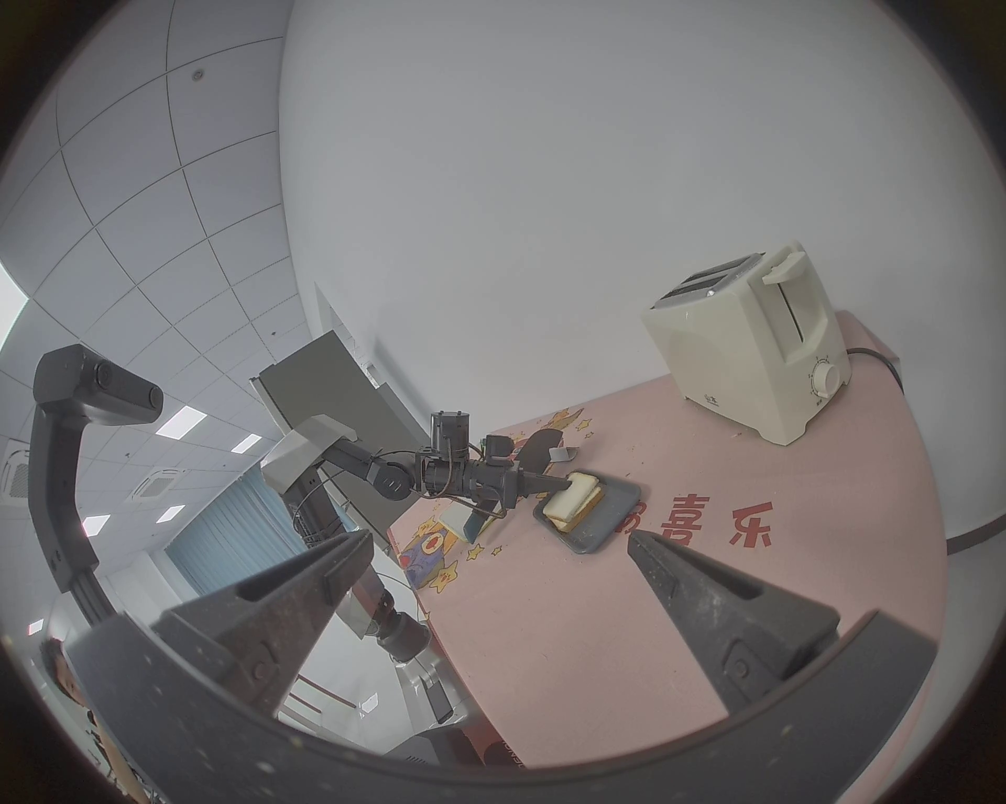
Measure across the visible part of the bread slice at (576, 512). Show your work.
Actual size ≈ 7.4 cm
Edges: (555, 527), (603, 496)
Apparent size = √((603 − 555)² + (527 − 496)²) = 57 px
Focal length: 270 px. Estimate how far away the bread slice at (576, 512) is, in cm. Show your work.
Depth = focal length × actual size ÷ apparent size = 270 × 7.4 ÷ 57 = 35.1 cm
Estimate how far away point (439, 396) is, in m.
1.286
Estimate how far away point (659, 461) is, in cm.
32.4
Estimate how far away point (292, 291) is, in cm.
213.6
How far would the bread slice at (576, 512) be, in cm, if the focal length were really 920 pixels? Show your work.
Depth = focal length × actual size ÷ apparent size = 920 × 7.4 ÷ 57 = 119.4 cm
